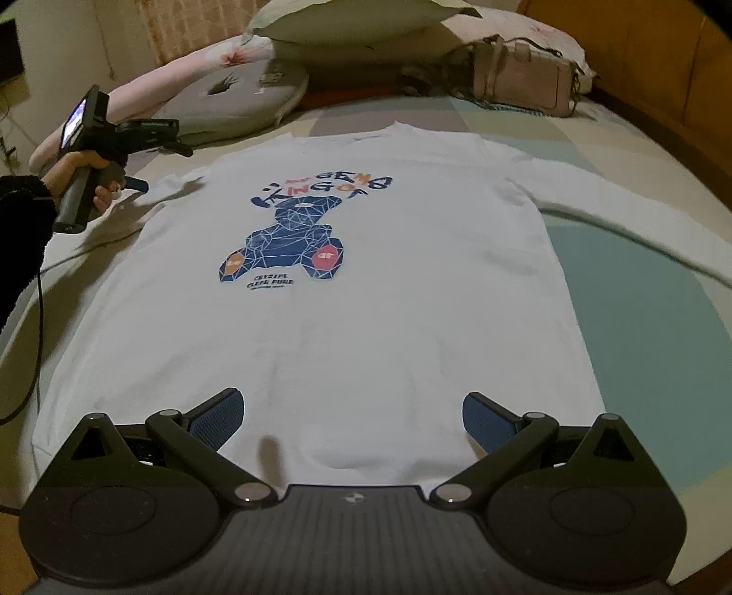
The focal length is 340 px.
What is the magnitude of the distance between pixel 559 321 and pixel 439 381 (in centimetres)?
9.1

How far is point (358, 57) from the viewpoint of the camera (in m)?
0.59

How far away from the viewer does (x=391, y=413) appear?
16.8 centimetres

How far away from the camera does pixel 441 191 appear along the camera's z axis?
30.0 cm

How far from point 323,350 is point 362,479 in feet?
0.26

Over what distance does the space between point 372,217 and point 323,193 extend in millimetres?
69

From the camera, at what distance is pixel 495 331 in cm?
19.3

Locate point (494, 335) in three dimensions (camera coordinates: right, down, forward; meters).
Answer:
(0.083, 0.012, 0.191)

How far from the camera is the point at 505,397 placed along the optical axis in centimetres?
16.5

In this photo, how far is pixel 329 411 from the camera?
0.17 meters

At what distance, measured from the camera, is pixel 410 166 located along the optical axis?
0.34 meters

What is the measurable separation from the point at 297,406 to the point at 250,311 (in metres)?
0.08

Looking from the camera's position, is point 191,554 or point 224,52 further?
point 224,52

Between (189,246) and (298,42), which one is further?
(298,42)

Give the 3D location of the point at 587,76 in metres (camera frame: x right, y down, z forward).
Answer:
(0.574, -0.589, 0.534)

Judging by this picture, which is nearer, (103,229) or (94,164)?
(94,164)

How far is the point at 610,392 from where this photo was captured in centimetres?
15.4
